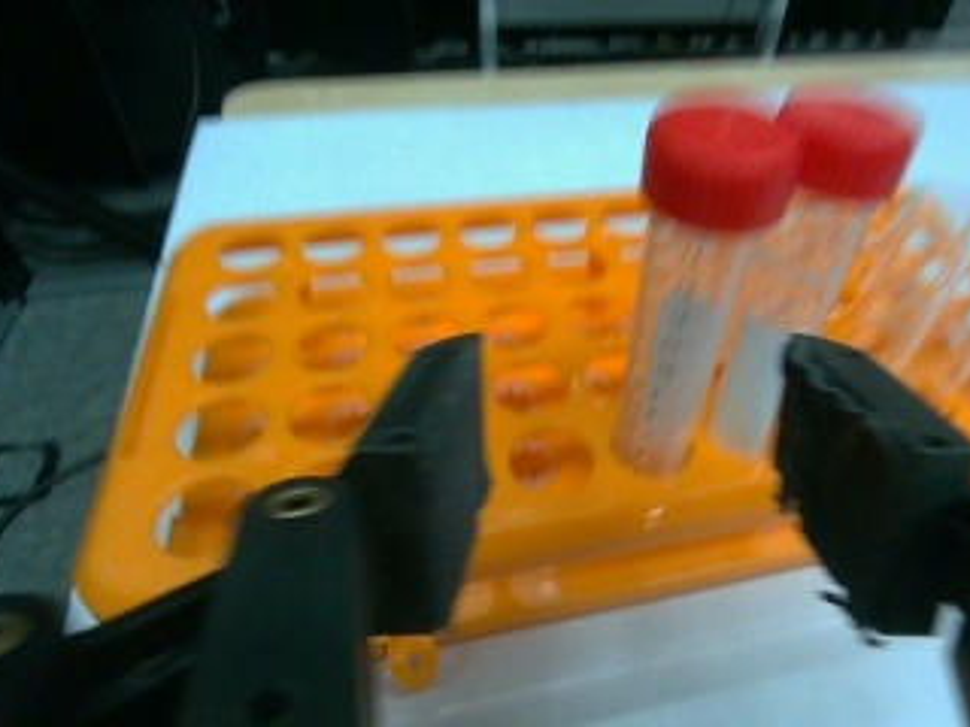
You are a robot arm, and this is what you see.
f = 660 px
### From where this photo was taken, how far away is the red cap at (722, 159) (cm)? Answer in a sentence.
It's about 8.9 centimeters away.

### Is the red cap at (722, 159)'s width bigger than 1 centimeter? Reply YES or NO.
YES

